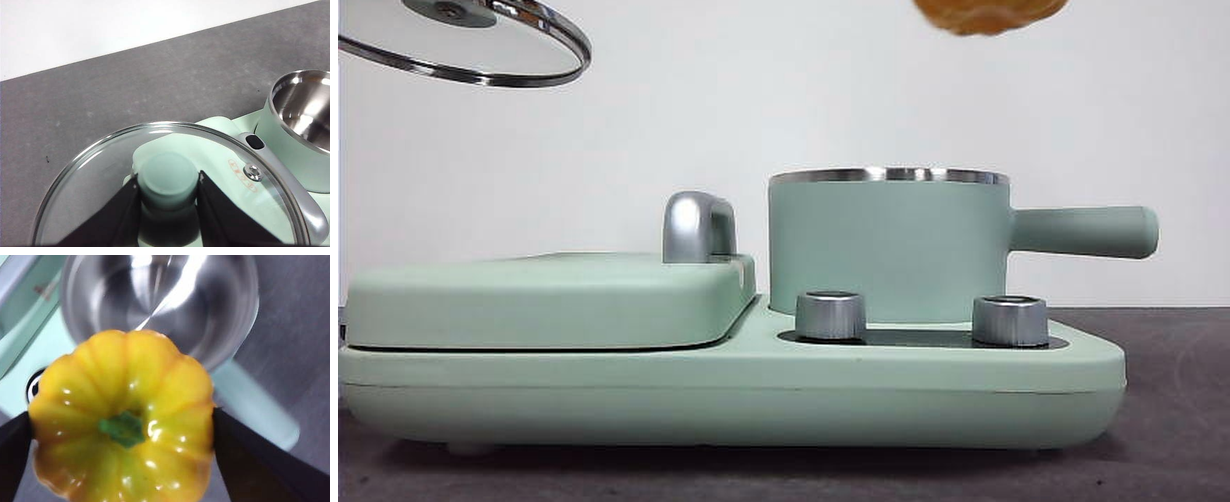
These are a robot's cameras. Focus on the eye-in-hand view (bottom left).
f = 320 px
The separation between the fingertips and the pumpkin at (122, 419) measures 18 mm.
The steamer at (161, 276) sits 231 mm from the gripper's fingertips.
